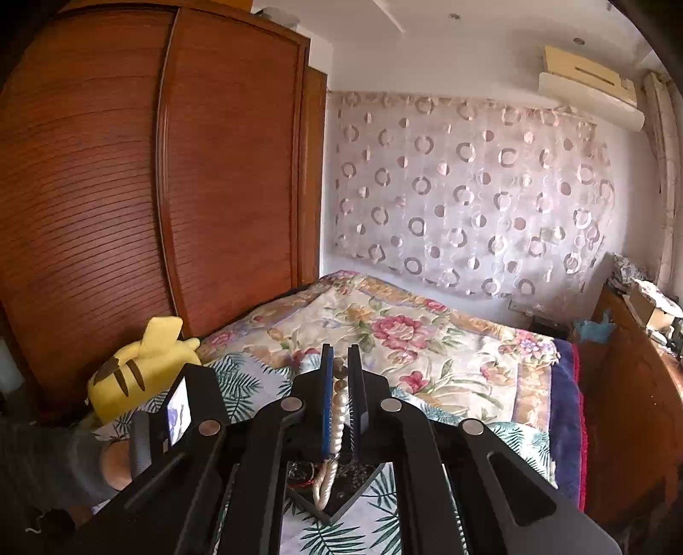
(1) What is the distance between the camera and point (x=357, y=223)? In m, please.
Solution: 2.238 m
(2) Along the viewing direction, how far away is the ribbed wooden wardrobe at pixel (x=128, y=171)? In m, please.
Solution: 0.599 m
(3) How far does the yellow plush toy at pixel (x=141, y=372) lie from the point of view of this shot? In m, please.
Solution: 0.562 m
